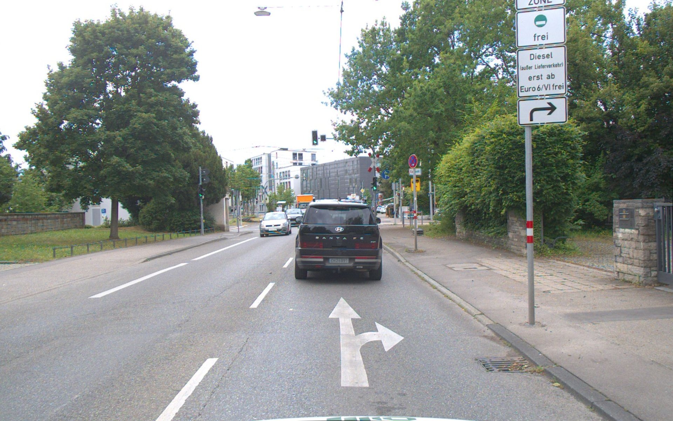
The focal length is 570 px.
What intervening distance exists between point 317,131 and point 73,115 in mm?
15194

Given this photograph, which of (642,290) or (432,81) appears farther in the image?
(432,81)

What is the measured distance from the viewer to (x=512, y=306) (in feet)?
28.1

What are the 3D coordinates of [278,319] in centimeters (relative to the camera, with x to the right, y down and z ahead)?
(-89, 149, 789)

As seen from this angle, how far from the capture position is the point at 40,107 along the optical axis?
85.8 ft

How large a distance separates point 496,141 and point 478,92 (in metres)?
10.4

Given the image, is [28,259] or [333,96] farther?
[333,96]

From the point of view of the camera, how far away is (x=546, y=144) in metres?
15.2

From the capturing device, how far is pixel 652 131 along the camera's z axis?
66.8 ft

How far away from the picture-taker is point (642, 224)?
9.82 m

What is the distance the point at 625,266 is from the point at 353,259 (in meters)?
5.07

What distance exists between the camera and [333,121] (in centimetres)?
3386

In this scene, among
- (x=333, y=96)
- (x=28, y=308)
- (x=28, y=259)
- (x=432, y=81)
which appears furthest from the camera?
(x=333, y=96)

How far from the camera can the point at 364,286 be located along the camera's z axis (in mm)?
11397

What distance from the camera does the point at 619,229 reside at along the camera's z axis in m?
10.6

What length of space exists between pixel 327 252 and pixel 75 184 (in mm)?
21124

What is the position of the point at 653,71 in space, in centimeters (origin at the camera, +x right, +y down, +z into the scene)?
(1083, -451, 1969)

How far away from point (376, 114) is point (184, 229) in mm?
17797

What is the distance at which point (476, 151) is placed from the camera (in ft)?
58.3

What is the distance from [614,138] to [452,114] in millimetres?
8001

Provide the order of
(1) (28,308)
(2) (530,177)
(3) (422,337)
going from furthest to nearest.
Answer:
(2) (530,177) > (1) (28,308) > (3) (422,337)

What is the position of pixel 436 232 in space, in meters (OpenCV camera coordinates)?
(4.26, 1.07, 25.58)
